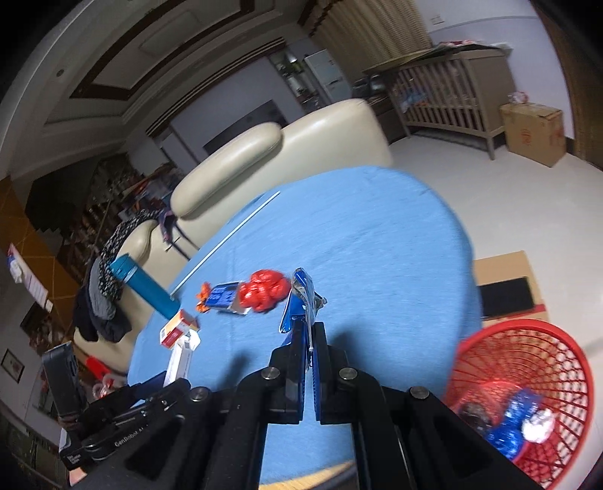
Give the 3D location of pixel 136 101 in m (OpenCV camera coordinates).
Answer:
(-2.985, -2.905, 2.504)

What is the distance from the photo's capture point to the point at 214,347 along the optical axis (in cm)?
36.0

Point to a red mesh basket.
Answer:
(528, 381)

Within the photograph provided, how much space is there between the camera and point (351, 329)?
25.3cm

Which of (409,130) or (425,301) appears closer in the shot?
(425,301)

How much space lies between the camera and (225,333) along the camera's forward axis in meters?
0.372

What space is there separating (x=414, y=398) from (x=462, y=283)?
0.669 feet

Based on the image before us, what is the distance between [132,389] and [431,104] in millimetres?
2345

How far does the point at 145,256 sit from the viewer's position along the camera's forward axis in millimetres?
875

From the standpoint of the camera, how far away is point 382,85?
89.24 inches

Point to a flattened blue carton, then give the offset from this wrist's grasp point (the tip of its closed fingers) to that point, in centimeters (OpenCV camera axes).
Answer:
(297, 297), offset (-0.5, -1.8, 0.4)

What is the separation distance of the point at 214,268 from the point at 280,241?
22.7 centimetres

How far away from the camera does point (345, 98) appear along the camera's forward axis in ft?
11.513

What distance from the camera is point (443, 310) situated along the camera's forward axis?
204mm

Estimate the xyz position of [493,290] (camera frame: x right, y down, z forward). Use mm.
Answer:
(348, 46, 321)

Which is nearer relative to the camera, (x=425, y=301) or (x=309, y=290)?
(x=309, y=290)

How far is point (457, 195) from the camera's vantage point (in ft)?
3.770

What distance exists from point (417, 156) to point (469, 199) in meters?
0.887
